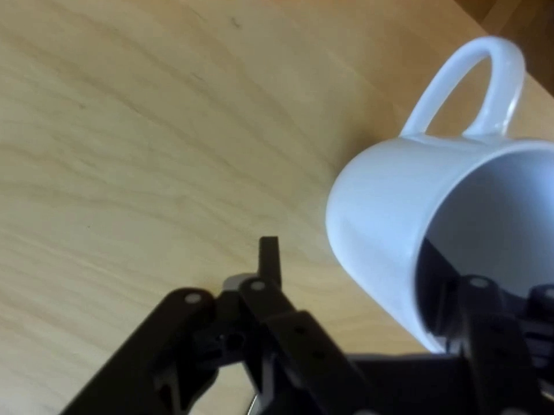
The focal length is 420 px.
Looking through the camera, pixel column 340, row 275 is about 0.242 m away.
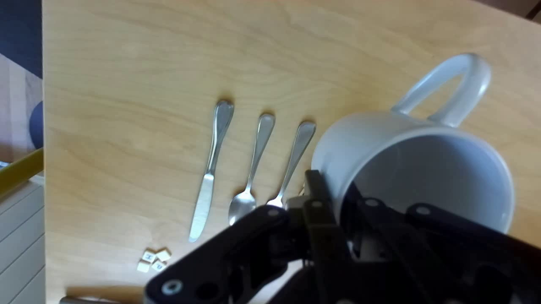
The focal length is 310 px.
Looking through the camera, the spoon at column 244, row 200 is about 0.481 m away.
